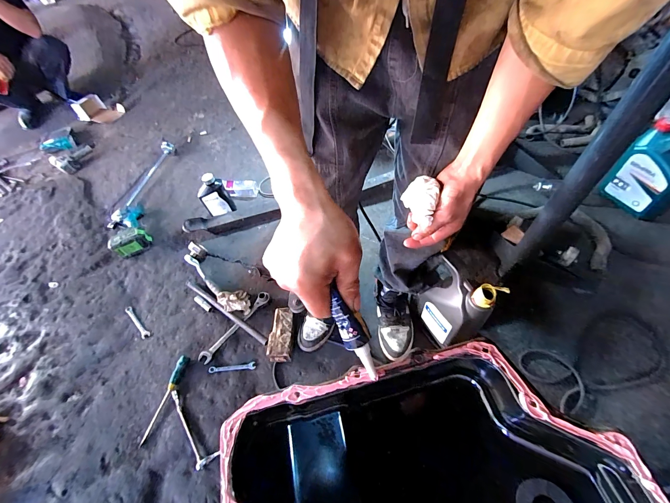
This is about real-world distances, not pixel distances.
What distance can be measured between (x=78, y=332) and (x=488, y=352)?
4.220ft

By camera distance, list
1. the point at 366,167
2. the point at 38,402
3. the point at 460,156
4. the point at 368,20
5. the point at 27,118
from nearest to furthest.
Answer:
the point at 368,20, the point at 460,156, the point at 366,167, the point at 38,402, the point at 27,118

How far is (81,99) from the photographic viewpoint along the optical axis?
6.794 ft

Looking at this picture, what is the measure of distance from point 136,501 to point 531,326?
1204 millimetres

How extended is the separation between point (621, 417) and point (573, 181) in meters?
0.697

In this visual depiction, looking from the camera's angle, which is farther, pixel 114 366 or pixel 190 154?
pixel 190 154

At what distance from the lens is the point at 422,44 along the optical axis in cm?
34.8

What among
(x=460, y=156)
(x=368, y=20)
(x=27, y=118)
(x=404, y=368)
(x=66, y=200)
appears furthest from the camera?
(x=27, y=118)

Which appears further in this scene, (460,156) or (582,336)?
(582,336)

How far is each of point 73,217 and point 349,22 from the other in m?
1.617

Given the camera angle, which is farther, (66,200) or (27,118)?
(27,118)

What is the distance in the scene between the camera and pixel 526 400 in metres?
0.263

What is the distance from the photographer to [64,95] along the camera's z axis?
200.9 centimetres

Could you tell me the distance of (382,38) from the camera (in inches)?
14.21

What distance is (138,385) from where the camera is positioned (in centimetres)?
90.9

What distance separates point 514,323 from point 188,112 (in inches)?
88.13

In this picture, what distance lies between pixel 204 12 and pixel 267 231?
1.049 meters

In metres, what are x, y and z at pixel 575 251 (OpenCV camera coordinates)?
(0.800, 0.001, 0.975)

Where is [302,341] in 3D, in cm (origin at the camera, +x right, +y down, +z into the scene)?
(-9.9, 27.6, 90.2)

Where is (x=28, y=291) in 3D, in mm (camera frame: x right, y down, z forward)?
(-1182, 155, 1130)

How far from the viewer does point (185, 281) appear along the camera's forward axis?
3.698 ft

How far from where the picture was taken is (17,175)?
1.695 metres

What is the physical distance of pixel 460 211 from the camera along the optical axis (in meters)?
0.426
